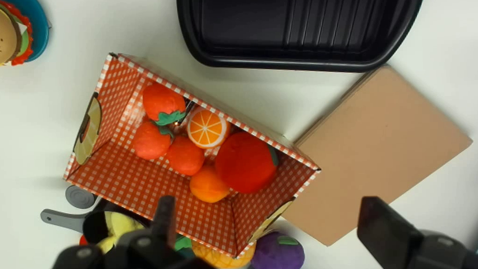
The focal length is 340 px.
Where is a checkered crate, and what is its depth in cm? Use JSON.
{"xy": [128, 180], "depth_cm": 47.4}
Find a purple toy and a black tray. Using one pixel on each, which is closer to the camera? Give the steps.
Purple toy: pixel (278, 259), depth ≈ 53.1 cm
Black tray: pixel (317, 32), depth ≈ 41.0 cm
Comparison: 41.0 < 53.1
Answer: black tray
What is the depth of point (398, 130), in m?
0.452
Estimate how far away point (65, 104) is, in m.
0.487
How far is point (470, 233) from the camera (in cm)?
54.9
